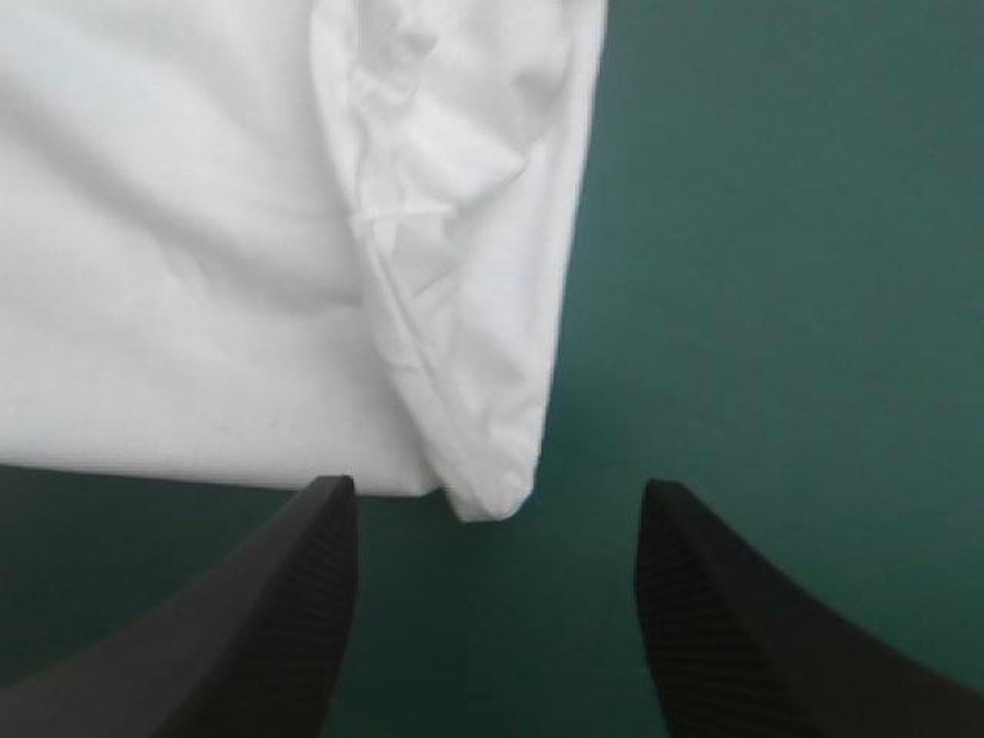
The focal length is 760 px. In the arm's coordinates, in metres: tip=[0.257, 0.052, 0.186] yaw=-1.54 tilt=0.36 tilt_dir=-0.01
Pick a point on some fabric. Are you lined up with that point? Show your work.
Fabric: at (288, 214)
Going straight down, the gripper lands at: (488, 445)
Gap right in the image ≈ -0.059 m
Gap up in the image ≈ 0.065 m
Image right, in the arm's axes = (cos(yaw), sin(yaw)) = (cos(-1.54), sin(-1.54)) = (0.031, -1.000)
Image up, in the arm's axes = (-sin(yaw), cos(yaw)) = (1.000, 0.031)
Move = gap right × image right + gap up × image up = -0.059 × (0.031, -1.000) + 0.065 × (1.000, 0.031) = (0.063, 0.061) m
New position = tip + move = (0.257, 0.052) + (0.063, 0.061) = (0.320, 0.113) m
Distance to move = √(0.063² + 0.061²) = 0.088 m
Lined up (within 0.02 m)? 0.088 ≥ 0.02, so no
